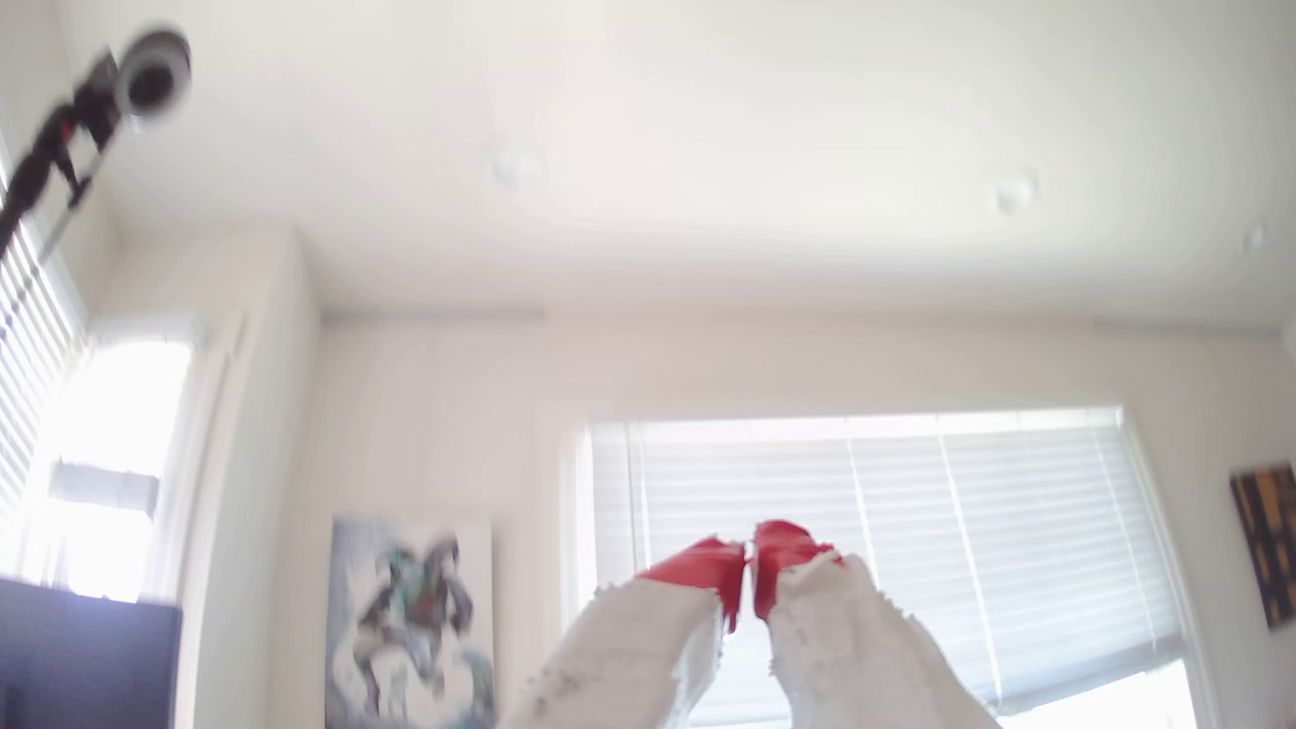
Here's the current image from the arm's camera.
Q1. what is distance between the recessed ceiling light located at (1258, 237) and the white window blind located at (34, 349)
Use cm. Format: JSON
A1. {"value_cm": 338.6}

